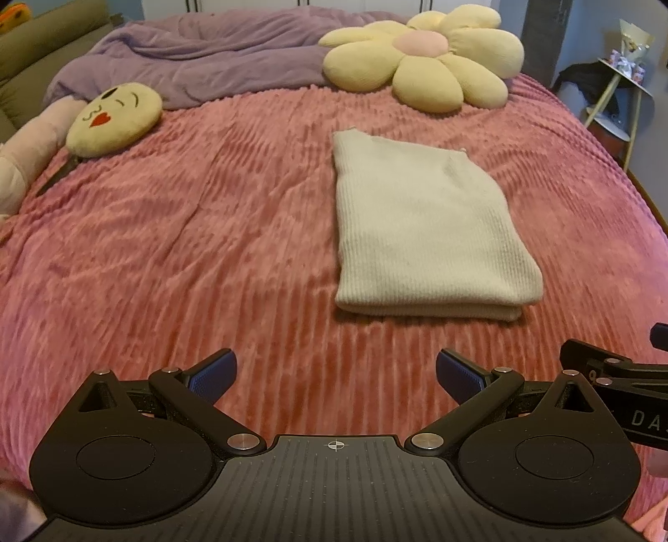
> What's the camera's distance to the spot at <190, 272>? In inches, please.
About 12.2 inches
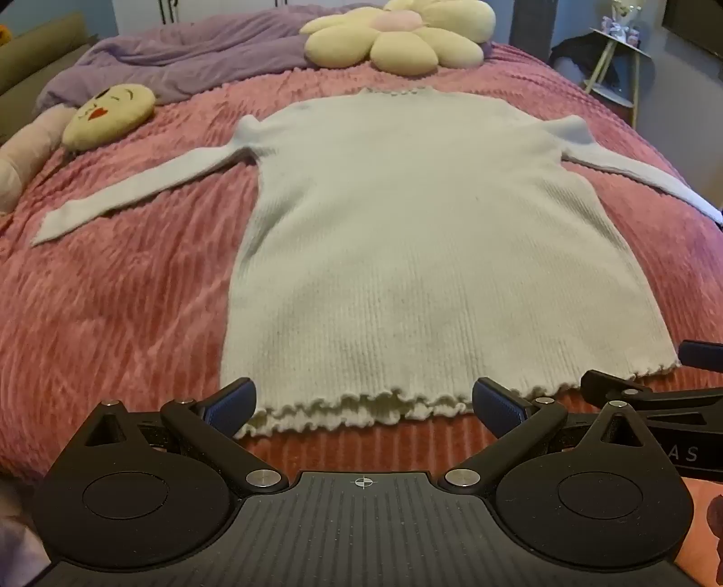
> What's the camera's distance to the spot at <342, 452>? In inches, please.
About 7.8 inches
